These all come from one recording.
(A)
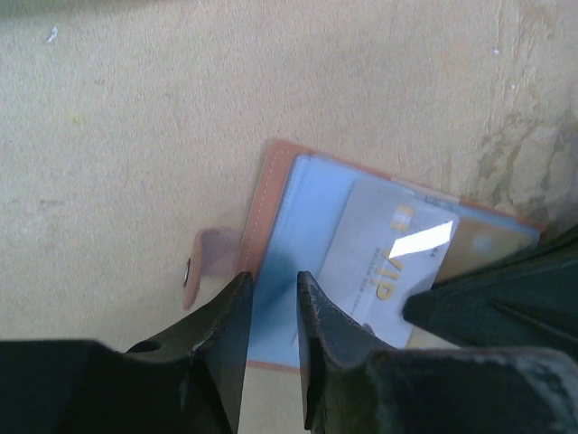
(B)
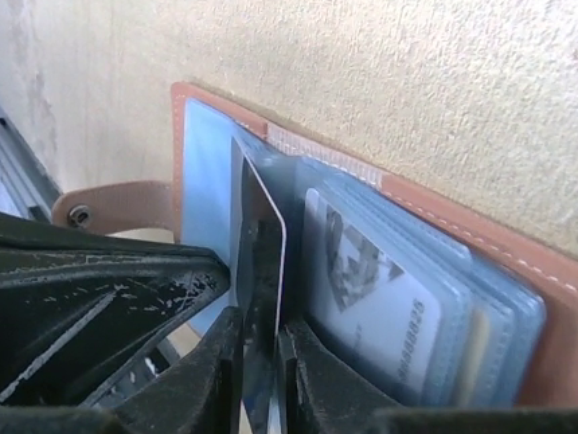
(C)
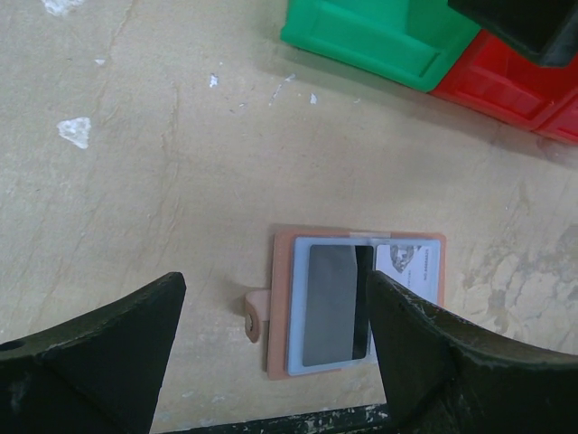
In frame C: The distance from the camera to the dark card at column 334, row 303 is 25 centimeters.
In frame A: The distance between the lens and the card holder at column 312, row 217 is 16 centimeters.
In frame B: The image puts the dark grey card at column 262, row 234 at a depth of 14 centimeters.
